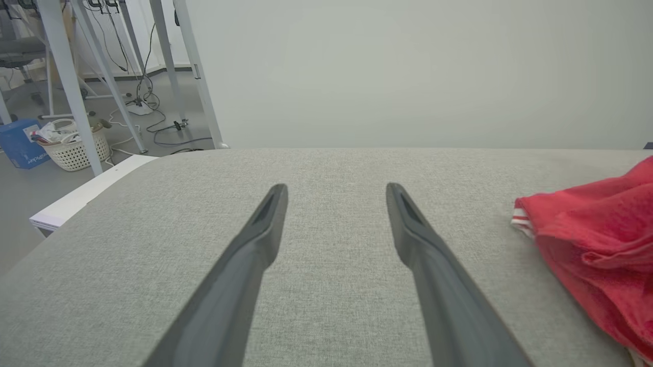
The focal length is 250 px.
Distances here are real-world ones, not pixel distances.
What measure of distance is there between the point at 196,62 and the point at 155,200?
423 millimetres

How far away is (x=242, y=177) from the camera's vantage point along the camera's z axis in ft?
1.149

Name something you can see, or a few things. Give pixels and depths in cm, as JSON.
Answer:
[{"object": "white basket", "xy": [71, 148], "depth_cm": 106.9}, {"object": "garment", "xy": [597, 245], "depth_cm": 17.6}]

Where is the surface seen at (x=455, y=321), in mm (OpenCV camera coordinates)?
(30, 34, 56)

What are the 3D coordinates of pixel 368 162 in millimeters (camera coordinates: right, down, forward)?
(62, -18, 376)

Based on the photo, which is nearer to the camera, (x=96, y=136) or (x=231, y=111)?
(x=231, y=111)

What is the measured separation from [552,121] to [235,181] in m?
0.722

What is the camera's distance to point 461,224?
256mm

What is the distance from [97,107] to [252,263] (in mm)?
2654

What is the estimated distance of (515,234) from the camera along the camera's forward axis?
0.243 meters

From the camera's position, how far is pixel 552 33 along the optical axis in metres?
0.484

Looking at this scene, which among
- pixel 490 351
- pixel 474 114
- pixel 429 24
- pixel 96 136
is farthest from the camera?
pixel 96 136

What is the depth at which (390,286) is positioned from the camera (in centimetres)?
20.4

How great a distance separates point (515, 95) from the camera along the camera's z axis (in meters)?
0.557

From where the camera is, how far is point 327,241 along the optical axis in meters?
0.245

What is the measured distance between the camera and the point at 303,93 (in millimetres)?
608

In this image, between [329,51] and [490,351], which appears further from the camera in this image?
[329,51]

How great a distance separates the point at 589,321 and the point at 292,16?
2.051ft
